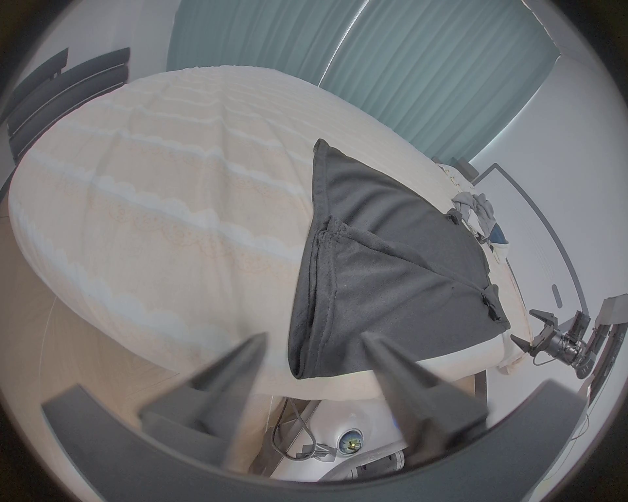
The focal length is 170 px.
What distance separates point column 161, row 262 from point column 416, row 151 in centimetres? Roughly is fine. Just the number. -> 139
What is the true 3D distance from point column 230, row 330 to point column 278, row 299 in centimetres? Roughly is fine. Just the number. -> 4
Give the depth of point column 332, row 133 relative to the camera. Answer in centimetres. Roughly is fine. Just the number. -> 33
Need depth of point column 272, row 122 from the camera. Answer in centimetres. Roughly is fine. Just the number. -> 25
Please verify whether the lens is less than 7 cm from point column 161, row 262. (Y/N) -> N
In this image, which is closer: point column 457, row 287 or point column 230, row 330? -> point column 230, row 330
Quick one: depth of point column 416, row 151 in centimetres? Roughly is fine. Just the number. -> 97
